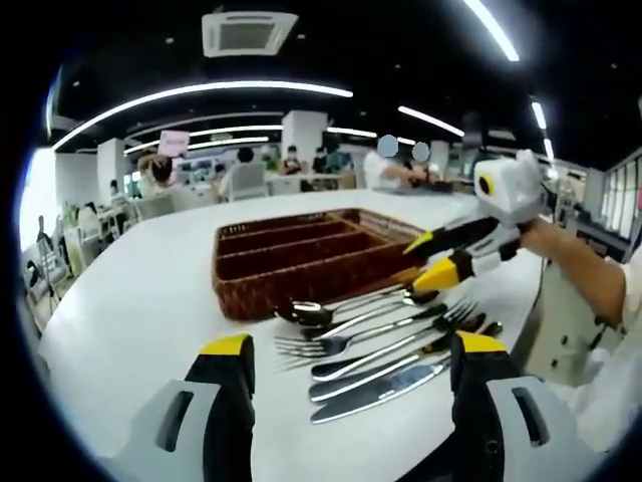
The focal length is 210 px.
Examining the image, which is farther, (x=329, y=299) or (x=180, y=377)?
(x=329, y=299)

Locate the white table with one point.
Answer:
[130,301]

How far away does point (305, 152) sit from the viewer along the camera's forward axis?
3793mm

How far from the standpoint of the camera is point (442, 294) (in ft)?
0.881

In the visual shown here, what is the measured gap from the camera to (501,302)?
9.31 inches

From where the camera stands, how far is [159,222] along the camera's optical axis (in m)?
0.677

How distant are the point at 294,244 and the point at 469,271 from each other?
0.240m

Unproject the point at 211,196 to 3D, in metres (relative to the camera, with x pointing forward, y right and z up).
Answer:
(2.170, -1.564, 0.619)

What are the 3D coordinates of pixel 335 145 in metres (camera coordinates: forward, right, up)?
(3.749, -0.097, 1.965)

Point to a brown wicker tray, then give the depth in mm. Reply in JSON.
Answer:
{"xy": [301, 272], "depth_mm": 237}

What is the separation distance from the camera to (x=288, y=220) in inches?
18.32

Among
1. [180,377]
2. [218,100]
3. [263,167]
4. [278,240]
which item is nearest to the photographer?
[180,377]

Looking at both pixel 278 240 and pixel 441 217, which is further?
pixel 441 217

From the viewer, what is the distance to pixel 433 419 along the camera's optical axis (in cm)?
10.9

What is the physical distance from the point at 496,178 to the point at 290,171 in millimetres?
3287

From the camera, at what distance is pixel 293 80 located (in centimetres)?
271.9

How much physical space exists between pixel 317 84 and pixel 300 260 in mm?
3894

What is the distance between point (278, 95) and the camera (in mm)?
3324

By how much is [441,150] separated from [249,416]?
192.45 inches
